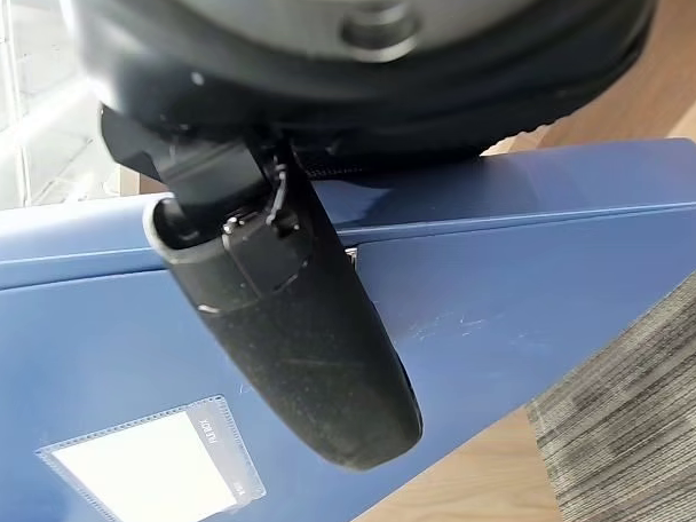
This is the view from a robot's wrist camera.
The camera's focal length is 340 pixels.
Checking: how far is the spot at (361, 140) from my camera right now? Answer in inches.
2.5 in, roughly.
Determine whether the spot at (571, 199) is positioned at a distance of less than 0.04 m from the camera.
no
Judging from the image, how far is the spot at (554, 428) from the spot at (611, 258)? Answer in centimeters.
Just about 86.1 cm.
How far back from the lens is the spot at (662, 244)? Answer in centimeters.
It's 9.6 cm away.
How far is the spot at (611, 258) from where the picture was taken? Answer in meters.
It's roughly 0.096 m from the lens.
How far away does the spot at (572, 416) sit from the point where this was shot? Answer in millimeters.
755 mm or so.
